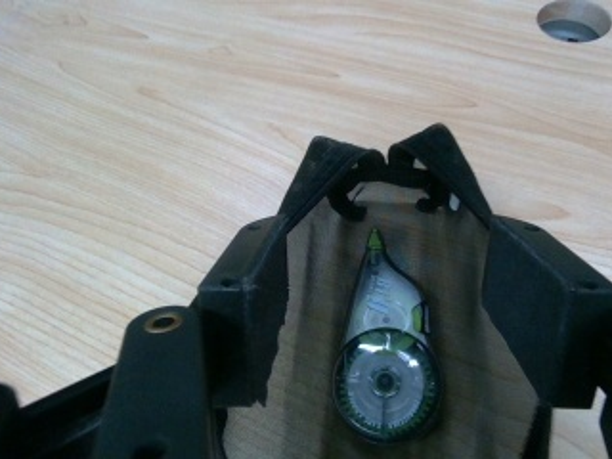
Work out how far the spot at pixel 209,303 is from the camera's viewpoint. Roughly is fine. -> Approximately 3 inches
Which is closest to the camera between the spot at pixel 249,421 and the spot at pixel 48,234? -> The spot at pixel 249,421
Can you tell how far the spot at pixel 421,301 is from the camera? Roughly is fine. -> Approximately 8 inches
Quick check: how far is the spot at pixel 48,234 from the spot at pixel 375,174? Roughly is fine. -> Approximately 8 inches
